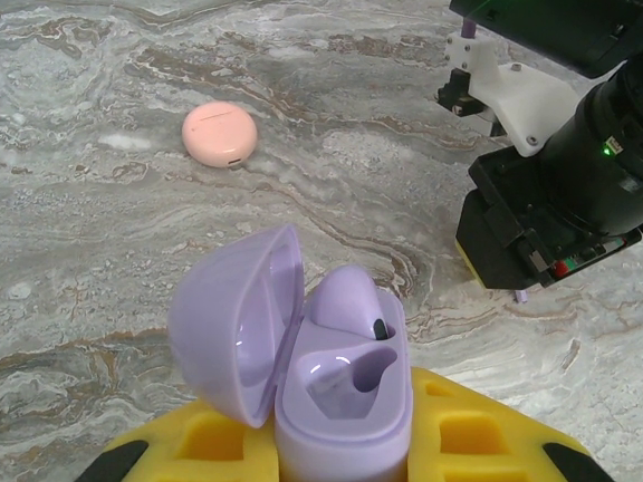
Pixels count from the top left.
Q: Quick sanity check: the purple charging case seen at (337, 405) more than 5 centimetres out from the camera?
A: Yep
Q: Is the distance from the camera to the salmon-pink case seen at (218, 134) greater than the distance to the seated earbud seen at (348, 297)?
A: Yep
Q: The point at (615, 241) and the point at (541, 420): which of them is farther from the lens? Answer in a sentence.
A: That's the point at (541, 420).
Q: Is the distance from the camera to the point at (487, 343) smaller than the distance from the camera to the point at (323, 21)?
A: Yep
Q: Distance of the point at (182, 263) from the lens? (in centimeters) Tell me briefly.
A: 26 centimetres.
Q: From the camera's viewpoint, is the point at (312, 82) closer in than the point at (632, 100)?
A: Nope
